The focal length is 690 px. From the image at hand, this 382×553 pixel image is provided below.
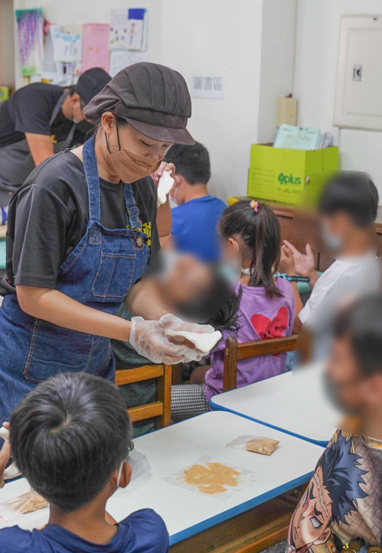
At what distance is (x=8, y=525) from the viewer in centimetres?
138

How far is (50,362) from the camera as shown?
150 centimetres

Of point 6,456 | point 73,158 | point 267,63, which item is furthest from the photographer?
point 267,63

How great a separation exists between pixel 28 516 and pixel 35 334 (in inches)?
14.7

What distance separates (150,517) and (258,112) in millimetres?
3075

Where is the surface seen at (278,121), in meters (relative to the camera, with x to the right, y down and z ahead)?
(0.50, -0.89, 3.95)

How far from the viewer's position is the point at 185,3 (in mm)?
4019

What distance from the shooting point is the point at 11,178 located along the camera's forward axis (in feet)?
13.5

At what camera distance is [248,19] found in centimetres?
377

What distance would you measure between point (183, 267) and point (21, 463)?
41cm

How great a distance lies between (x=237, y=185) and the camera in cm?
405

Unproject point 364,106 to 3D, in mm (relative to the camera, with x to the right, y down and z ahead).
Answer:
(928, -907, 3666)

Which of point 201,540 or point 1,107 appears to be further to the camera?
point 1,107

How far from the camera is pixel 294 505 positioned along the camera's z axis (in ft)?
6.32

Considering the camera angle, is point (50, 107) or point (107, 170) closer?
point (107, 170)

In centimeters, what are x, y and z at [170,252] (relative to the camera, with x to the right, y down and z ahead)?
(-4, -4, 122)

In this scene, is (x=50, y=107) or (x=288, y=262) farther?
(x=50, y=107)

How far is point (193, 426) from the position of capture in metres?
1.90

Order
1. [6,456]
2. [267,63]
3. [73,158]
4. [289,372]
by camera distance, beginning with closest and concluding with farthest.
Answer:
[6,456] → [73,158] → [289,372] → [267,63]

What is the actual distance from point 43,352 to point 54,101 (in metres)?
2.64

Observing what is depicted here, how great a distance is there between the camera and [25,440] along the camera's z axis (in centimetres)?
99

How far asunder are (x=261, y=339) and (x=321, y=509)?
3.82 feet

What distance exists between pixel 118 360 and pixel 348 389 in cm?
182
